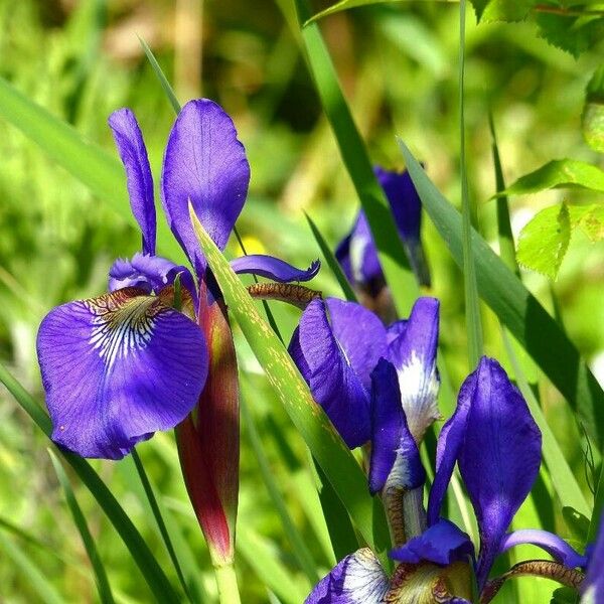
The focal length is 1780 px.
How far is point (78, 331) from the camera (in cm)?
36.8
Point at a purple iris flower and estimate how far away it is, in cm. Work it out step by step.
Pixel: (140, 319)
Opposite edges: (86, 455), (221, 111)
Apparent span = √((221 − 86)² + (455 − 111)²) = 370 px
True span ≈ 7.7 cm
Distance = focal length × true span / apparent span = 1780 × 7.7 / 370 = 37.0 cm
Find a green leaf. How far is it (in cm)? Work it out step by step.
Pixel: (298, 401)
Opposite edges: (189, 204), (386, 546)
Apparent span = √((386 − 189)² + (546 − 204)²) = 395 px
True span ≈ 7.9 cm
Distance = focal length × true span / apparent span = 1780 × 7.9 / 395 = 35.6 cm
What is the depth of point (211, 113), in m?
0.376
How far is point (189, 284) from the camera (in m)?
0.380
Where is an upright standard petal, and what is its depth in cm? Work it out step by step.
Pixel: (496, 457)
Opposite edges: (482, 586), (500, 366)
Apparent span = √((500 − 482)² + (586 − 366)²) = 221 px
True span ≈ 4.4 cm
Distance = focal length × true span / apparent span = 1780 × 4.4 / 221 = 35.4 cm
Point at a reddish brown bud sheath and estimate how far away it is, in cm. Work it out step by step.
Pixel: (214, 437)
Opposite edges: (204, 284), (214, 562)
Apparent span = √((214 − 204)² + (562 − 284)²) = 278 px
True span ≈ 5.8 cm
Distance = focal length × true span / apparent span = 1780 × 5.8 / 278 = 37.1 cm
